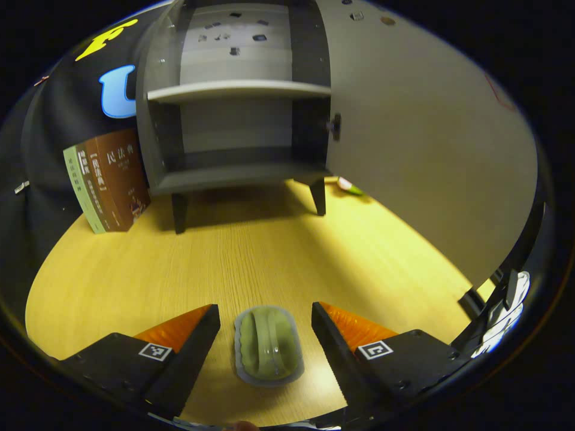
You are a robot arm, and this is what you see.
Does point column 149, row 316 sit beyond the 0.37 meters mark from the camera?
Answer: No
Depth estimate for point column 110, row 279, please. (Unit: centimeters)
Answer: Depth: 21.5 centimeters.
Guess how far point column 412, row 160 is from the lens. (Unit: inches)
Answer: Somewhere near 7.1 inches.
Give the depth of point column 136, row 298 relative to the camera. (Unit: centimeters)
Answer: Maybe 20.2 centimeters.
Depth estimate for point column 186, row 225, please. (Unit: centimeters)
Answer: It's 37.5 centimeters away.
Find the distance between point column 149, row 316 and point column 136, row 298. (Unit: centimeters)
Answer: Somewhere around 4.8 centimeters.
